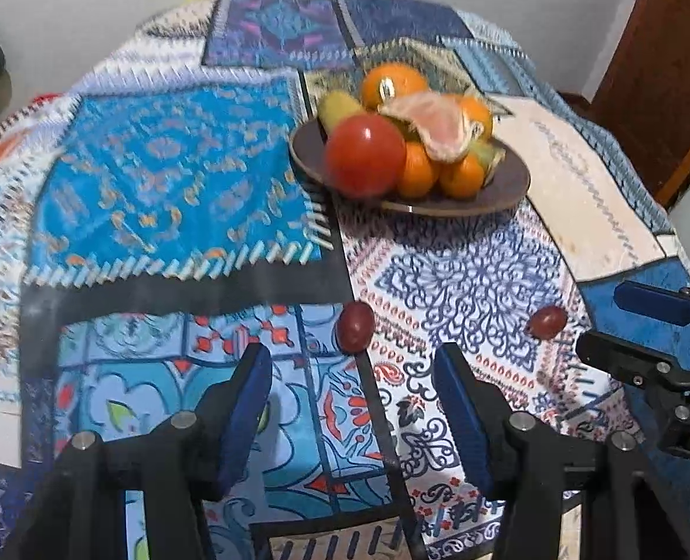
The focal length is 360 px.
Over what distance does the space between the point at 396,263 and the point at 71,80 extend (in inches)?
57.05

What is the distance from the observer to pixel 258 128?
0.911ft

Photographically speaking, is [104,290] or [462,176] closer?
[104,290]

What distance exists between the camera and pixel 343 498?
14.3 cm

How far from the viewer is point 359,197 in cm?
19.9

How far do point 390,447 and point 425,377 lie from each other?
0.042 metres

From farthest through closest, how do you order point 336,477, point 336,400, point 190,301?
point 190,301 > point 336,400 > point 336,477

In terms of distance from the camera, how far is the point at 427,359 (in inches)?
7.36

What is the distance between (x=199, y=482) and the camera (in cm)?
6.5

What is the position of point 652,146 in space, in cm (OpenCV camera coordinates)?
(164.6, -68.7, 129.7)

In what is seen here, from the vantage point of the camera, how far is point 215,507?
12.9 cm

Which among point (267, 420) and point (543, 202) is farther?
point (543, 202)

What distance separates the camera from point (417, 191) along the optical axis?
22.2 cm

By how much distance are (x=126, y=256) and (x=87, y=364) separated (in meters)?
0.074

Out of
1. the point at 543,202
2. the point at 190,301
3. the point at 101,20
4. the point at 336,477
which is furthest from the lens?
the point at 101,20

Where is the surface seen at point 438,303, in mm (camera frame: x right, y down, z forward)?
(56, 14, 210)

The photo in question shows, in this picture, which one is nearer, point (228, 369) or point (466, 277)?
point (228, 369)

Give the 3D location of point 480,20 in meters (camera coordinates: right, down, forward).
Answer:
(0.240, -0.458, 0.486)

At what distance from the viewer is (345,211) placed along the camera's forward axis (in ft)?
0.789

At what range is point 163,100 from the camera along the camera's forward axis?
0.307 metres

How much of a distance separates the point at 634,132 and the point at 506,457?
87.46 inches

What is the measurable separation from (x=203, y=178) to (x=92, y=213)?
8.6 cm

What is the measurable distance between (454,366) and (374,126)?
140 millimetres
